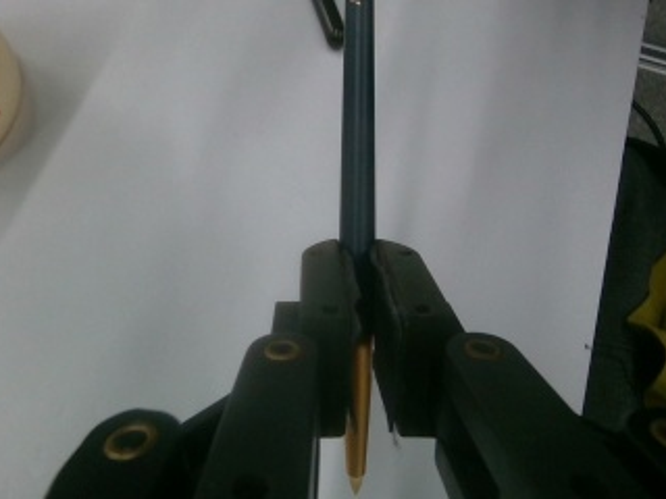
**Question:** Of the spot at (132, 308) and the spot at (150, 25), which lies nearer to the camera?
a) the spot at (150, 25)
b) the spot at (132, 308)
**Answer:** b

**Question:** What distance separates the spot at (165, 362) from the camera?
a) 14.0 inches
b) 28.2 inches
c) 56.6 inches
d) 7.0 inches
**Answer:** d

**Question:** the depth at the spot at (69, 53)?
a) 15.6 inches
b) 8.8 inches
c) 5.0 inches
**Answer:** b

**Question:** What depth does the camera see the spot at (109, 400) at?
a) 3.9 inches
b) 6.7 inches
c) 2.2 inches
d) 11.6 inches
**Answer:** b

